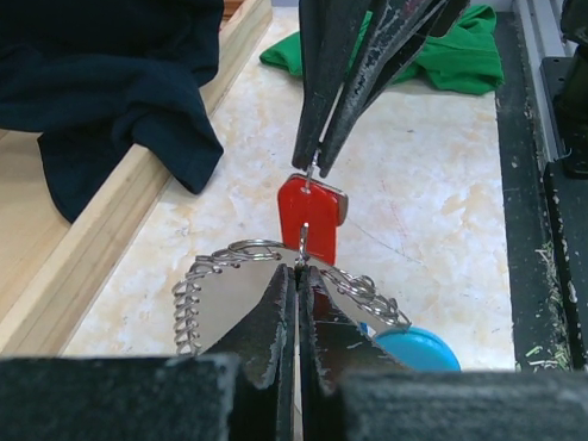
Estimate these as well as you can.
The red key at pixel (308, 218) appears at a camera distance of 15.9 cm.
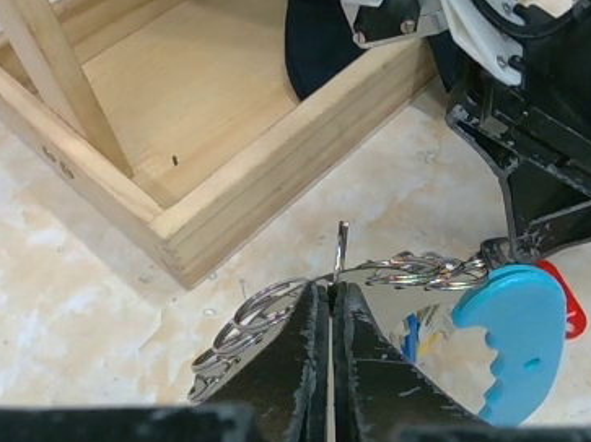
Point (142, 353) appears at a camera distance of 34.5 cm.
